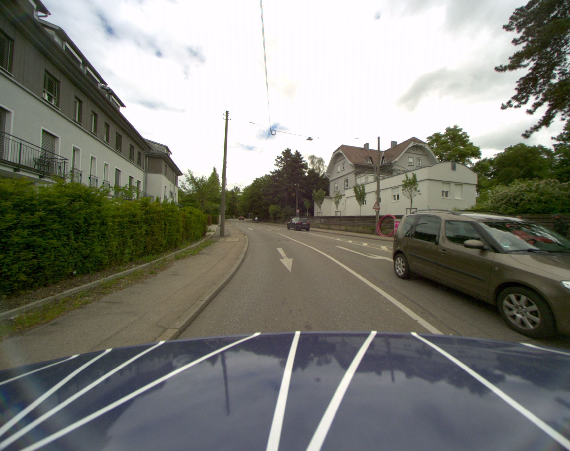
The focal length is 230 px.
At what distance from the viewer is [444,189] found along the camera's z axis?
21.8m

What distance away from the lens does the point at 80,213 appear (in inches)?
196

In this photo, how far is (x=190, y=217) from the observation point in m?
11.8

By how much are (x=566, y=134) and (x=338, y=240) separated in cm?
3613

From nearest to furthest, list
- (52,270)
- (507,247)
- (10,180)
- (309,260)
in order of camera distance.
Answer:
(507,247) → (52,270) → (309,260) → (10,180)

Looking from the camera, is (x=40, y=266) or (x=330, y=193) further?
(x=330, y=193)

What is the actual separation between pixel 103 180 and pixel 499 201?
86.7 ft

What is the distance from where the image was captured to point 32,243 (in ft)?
13.8

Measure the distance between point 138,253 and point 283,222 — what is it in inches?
1887

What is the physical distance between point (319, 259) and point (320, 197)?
1187 inches

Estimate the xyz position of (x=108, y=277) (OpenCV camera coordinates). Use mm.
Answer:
(-4236, 1251, 5767)

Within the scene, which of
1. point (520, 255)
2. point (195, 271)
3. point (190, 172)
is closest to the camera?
point (520, 255)

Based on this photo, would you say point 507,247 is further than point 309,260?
No

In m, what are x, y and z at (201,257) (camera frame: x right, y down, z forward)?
(-3.26, 1.25, 9.14)

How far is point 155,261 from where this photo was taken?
7.68 meters

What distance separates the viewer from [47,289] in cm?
453

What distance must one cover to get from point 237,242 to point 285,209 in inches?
1474

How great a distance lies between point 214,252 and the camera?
1027cm

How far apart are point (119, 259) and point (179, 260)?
2.12m

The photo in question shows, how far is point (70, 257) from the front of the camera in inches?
194

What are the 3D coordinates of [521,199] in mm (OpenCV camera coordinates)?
(12367, -1367, 10999)

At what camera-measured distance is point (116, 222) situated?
6304 mm
